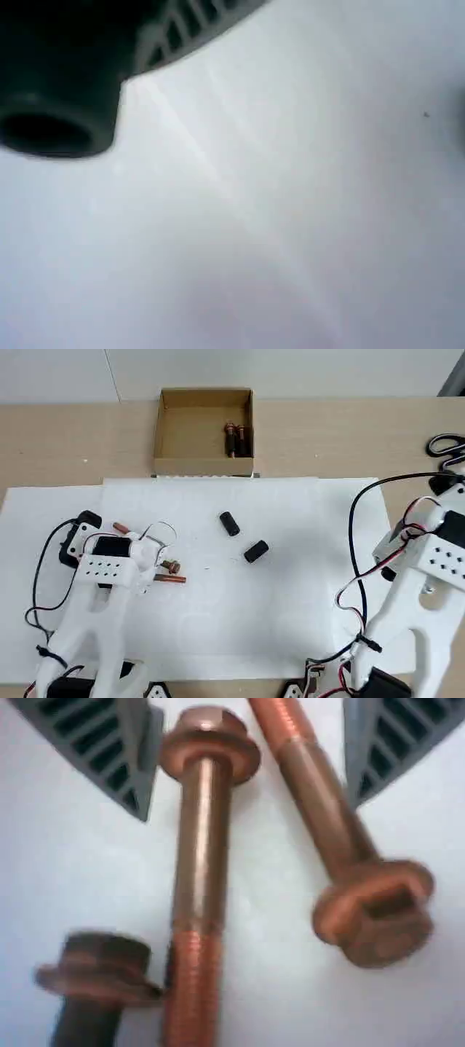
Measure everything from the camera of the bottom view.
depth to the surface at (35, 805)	131 millimeters.
